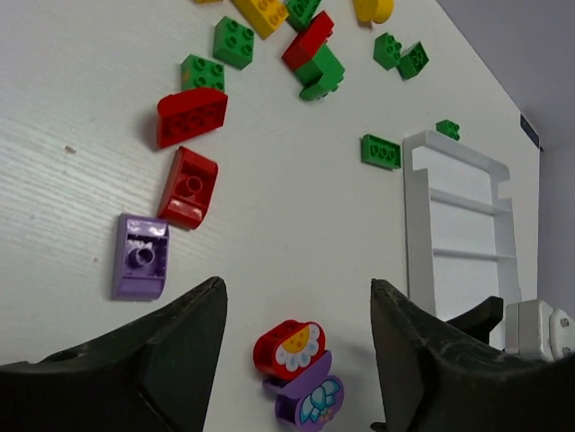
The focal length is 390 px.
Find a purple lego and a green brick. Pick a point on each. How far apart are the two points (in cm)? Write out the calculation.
Purple lego: at (143, 236), depth ≈ 28.2 cm
Green brick: at (233, 45), depth ≈ 34.7 cm
Offset across the image ≈ 18.0 cm
Depth offset = 34.7 − 28.2 = 6.5 cm
Distance = √(offset across the image² + depth offset²) = √(18.0² + 6.5²) = 19.1 cm
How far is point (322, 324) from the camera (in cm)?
41.6
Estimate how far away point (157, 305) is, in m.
0.31
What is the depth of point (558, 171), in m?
0.92
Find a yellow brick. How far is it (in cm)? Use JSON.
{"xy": [266, 15], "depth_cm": 37.7}
